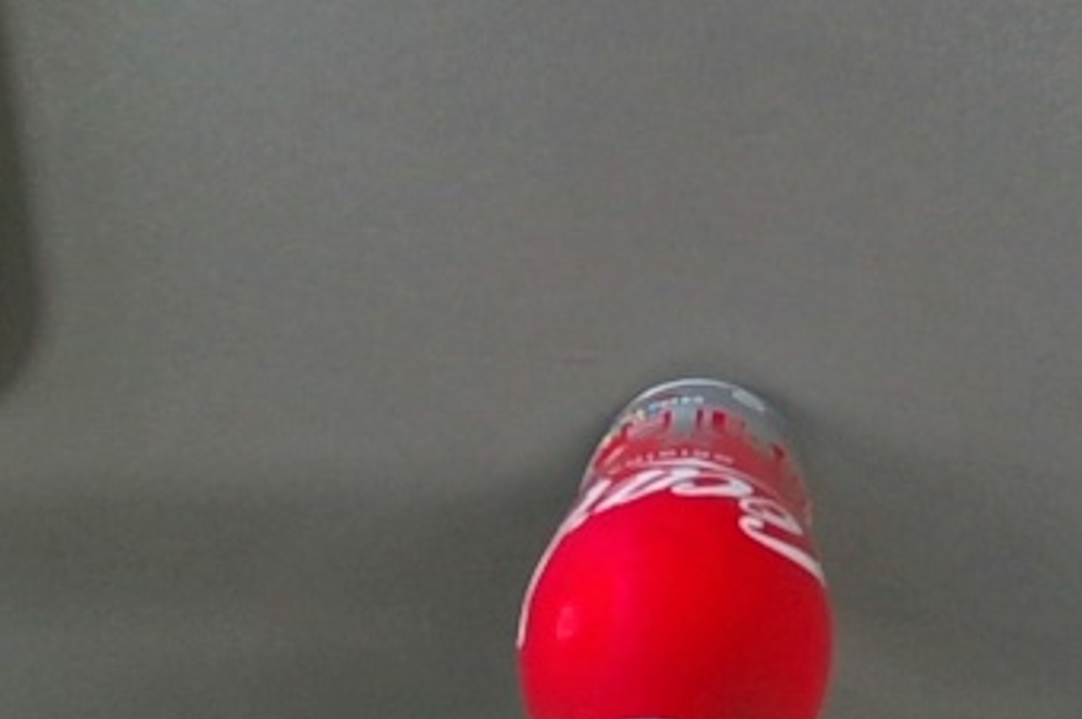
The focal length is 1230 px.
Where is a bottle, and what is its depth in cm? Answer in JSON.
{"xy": [676, 634], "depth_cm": 16.5}
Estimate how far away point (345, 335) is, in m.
0.296
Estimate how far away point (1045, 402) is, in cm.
29.5
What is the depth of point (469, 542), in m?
0.304
